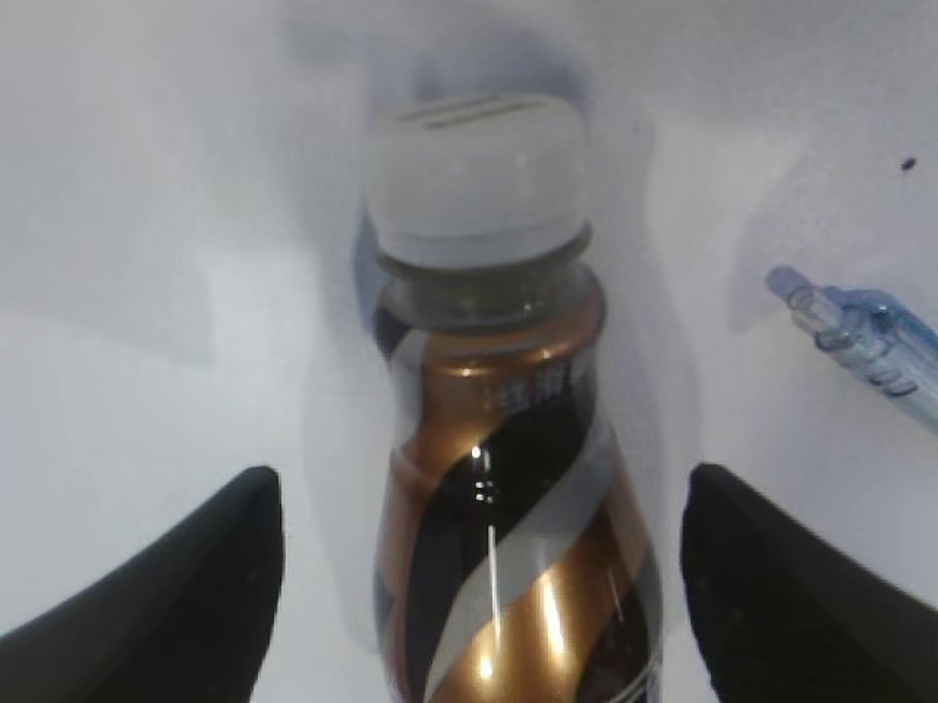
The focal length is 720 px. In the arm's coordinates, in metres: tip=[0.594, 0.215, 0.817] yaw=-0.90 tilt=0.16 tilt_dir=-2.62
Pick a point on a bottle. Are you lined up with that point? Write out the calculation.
Bottle: pixel (506, 557)
Going straight down, the gripper lands at: (483, 517)
Gap right in the picture ~ 0.004 m
Gap up in the picture ~ 0.000 m
Picture right, in the arm's axes = (cos(yaw), sin(yaw)) = (cos(-0.90), sin(-0.90)) = (0.622, -0.783)
Picture up, in the arm's axes = (-sin(yaw), cos(yaw)) = (0.783, 0.622)
Move = gap right * picture right + gap up * picture up = 0.004 * (0.622, -0.783) + 0.000 * (0.783, 0.622) = (0.002, -0.003) m
New position = tip + move = (0.594, 0.215) + (0.002, -0.003) = (0.596, 0.212) m
Length of the move = sqrt(0.002**2 + (-0.003)**2) = 0.004 m
Lined up (within 0.02 m)? 0.004 < 0.02, so yes
